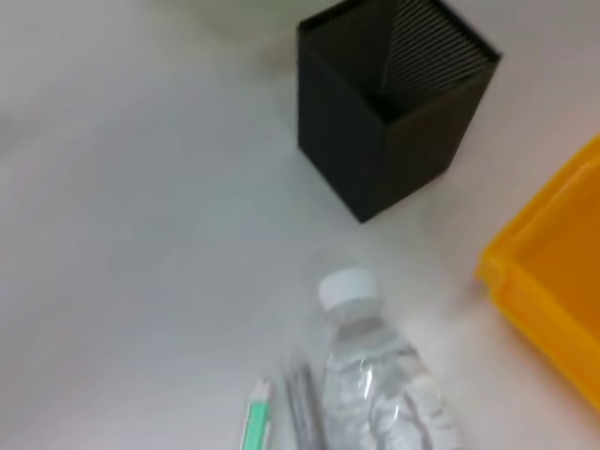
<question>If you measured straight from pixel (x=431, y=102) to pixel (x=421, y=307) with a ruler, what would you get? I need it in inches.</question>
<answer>4.8</answer>
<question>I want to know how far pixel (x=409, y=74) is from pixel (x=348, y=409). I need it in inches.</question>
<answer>7.6</answer>
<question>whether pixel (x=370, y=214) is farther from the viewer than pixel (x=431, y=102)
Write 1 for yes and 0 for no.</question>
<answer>1</answer>
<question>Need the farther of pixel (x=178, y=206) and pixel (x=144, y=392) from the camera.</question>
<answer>pixel (x=178, y=206)</answer>
